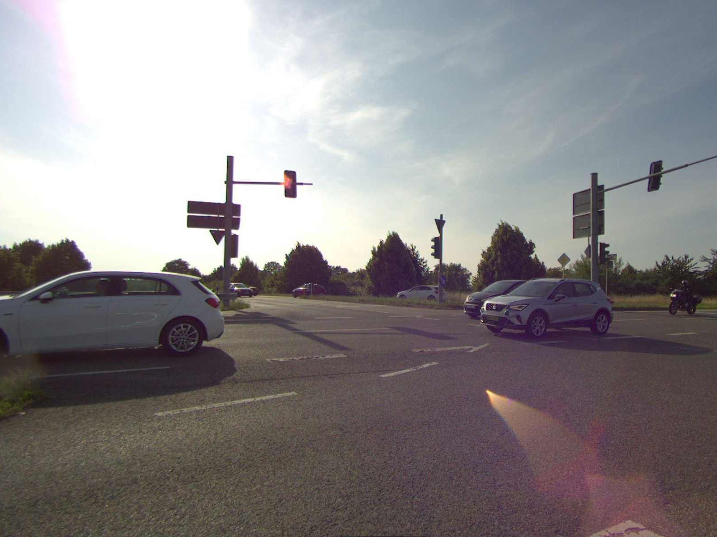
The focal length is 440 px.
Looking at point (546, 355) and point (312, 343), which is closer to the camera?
point (546, 355)

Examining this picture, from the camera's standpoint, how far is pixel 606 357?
26.7 ft

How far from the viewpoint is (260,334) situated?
10.2 meters

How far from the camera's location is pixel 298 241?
6358 centimetres

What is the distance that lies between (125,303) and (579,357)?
8.04 metres

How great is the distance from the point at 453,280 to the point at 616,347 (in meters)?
69.6

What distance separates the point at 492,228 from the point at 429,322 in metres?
32.9

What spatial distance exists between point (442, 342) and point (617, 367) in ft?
11.6

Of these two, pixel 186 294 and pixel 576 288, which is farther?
pixel 576 288

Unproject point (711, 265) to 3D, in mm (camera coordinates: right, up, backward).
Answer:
(50950, 415, -60496)

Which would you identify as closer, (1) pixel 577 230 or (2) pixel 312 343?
(2) pixel 312 343

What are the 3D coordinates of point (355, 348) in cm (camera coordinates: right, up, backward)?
(-6, -151, -866)

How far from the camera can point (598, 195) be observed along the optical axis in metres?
23.9

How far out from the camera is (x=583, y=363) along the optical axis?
7.50 m

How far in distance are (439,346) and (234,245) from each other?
16208 millimetres

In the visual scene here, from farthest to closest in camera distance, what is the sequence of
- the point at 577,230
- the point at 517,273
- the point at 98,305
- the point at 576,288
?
the point at 517,273, the point at 577,230, the point at 576,288, the point at 98,305

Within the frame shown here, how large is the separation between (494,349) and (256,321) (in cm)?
474

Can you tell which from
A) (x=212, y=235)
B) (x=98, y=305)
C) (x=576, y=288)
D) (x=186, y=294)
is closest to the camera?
(x=98, y=305)

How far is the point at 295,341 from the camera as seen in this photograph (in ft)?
31.4

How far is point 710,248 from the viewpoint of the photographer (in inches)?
2399

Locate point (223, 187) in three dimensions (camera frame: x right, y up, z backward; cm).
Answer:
(-668, 387, -2253)

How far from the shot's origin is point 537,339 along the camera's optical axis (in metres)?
10.4

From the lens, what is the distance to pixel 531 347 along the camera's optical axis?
29.8 feet
